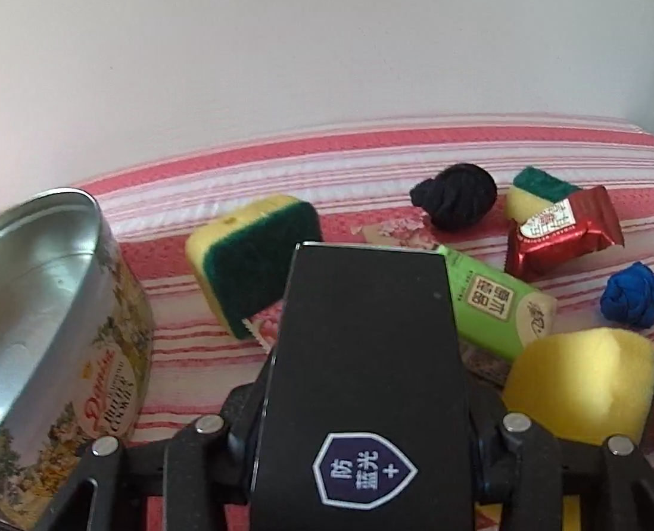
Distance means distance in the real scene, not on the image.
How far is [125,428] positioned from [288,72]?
0.36m

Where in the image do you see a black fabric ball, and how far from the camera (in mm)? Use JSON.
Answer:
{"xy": [454, 194], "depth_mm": 193}

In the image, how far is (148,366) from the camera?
0.498ft

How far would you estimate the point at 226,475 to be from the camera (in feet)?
0.22

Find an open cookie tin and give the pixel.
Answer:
[8,355]

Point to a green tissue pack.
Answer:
[497,300]

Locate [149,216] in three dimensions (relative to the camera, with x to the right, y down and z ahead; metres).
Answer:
(-0.133, -0.036, 0.248)

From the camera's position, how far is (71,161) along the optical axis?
0.38 metres

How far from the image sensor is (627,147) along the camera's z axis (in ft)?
0.93

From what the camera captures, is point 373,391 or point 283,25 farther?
point 283,25

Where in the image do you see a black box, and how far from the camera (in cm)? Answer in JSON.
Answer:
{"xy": [367, 331], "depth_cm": 9.1}

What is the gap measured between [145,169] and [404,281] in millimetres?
311

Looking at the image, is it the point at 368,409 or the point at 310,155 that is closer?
the point at 368,409

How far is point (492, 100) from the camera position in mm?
396

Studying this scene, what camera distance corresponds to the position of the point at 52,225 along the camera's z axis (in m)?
0.19

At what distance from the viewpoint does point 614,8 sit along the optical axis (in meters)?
0.29

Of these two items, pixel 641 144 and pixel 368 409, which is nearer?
pixel 368 409

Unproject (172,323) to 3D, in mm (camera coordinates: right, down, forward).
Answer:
(-77, 28, 167)

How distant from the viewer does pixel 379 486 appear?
6.1 centimetres

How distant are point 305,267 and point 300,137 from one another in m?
0.25

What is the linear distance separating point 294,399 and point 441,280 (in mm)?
54

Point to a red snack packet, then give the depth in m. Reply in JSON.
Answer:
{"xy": [563, 237], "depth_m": 0.150}
